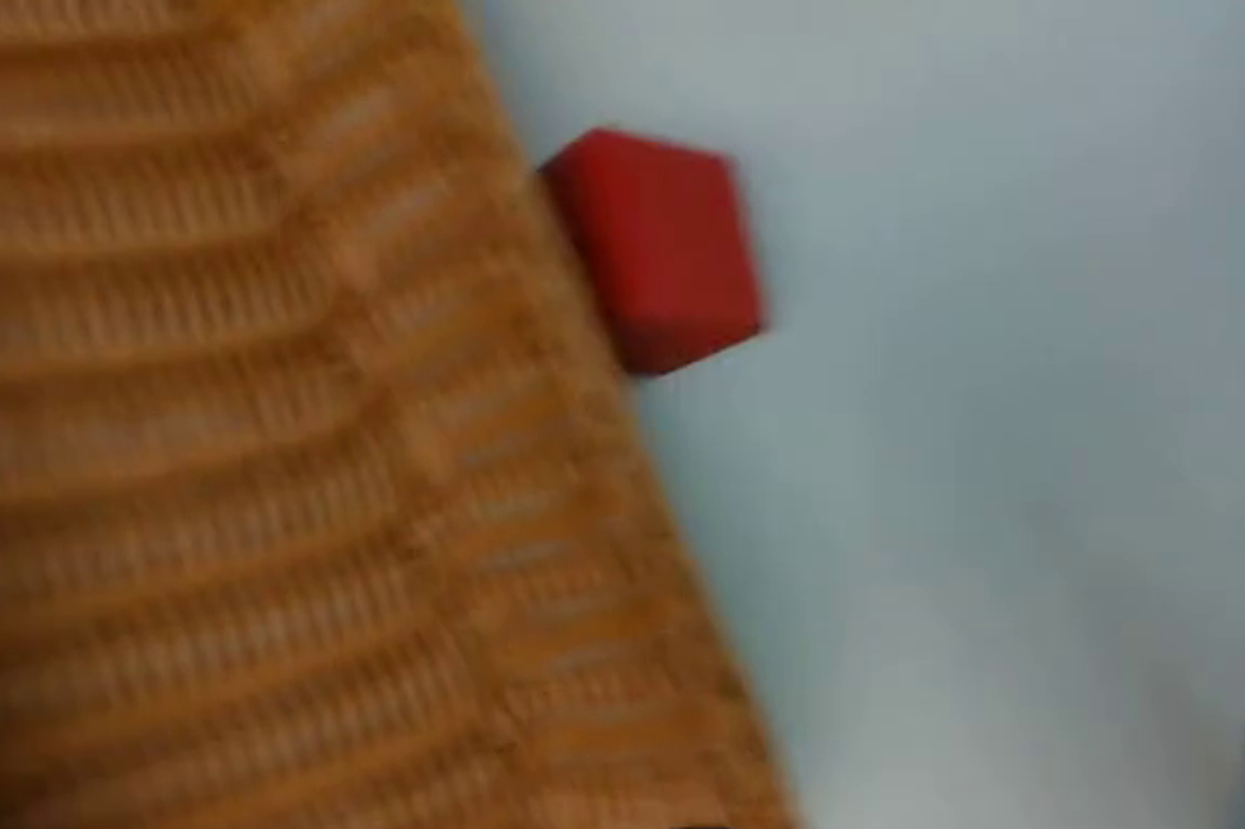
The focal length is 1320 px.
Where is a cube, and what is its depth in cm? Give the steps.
Position in the image: (649, 205)
Opposite edges: (620, 131), (714, 351)
Size in the image = sqrt((714 - 620)^2 + (351 - 131)^2) = 239 px
Real size: about 6.4 cm
Distance = focal length * real size / size in the image = 1320 * 6.4 / 239 = 35.3 cm
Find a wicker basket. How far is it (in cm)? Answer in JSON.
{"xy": [315, 694], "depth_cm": 30.8}
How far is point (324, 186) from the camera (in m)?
0.330
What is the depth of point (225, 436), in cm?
30.8
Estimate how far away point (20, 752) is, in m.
0.269
